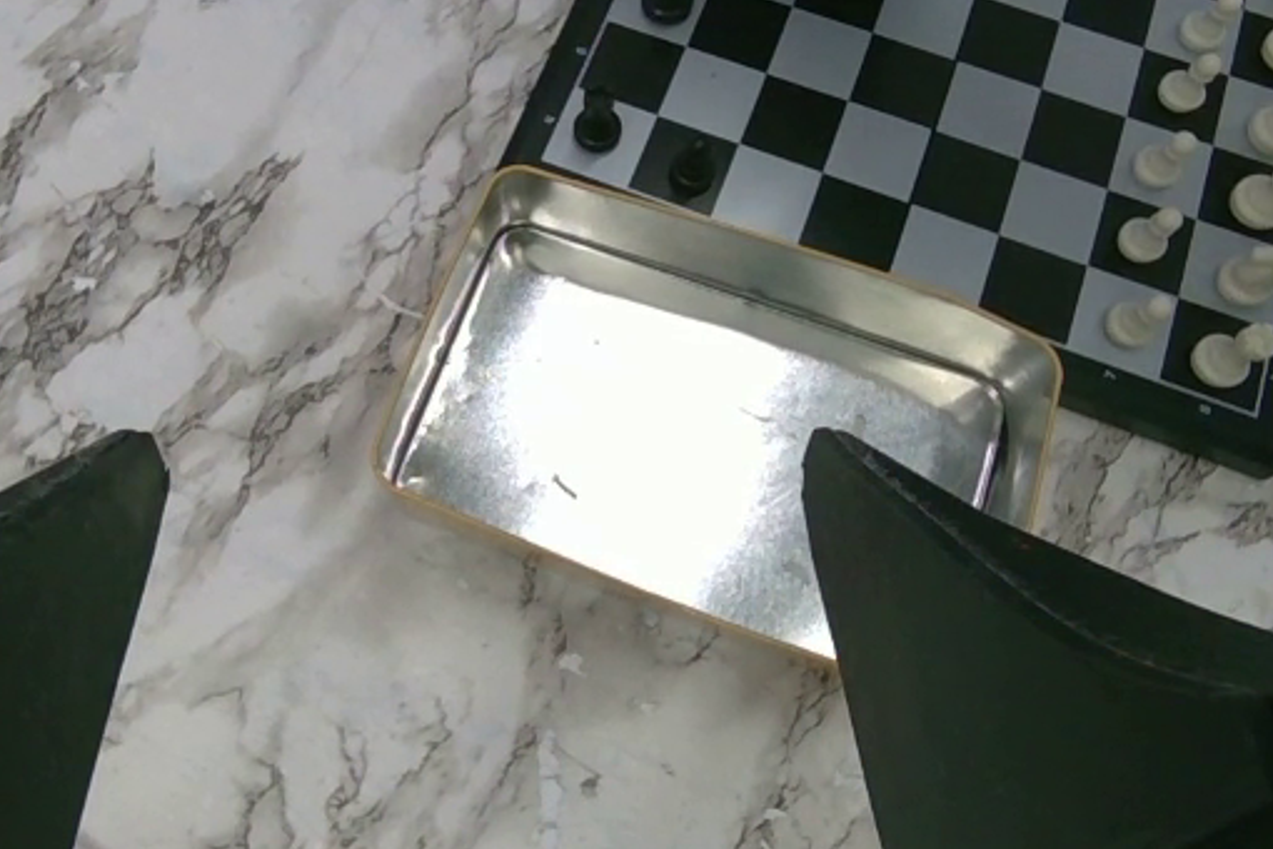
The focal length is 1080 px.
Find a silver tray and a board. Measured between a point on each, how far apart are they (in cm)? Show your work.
Silver tray: at (650, 343), depth ≈ 38.2 cm
Board: at (914, 61), depth ≈ 40.3 cm
Difference in the image plane ≈ 14.6 cm
Depth difference = 40.3 − 38.2 = 2.1 cm
Straight-line distance = √(difference in the image plane² + depth difference²) = √(14.6² + 2.1²) = 14.8 cm
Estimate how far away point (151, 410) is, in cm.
38.2
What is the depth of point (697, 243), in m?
0.366
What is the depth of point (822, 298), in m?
0.369
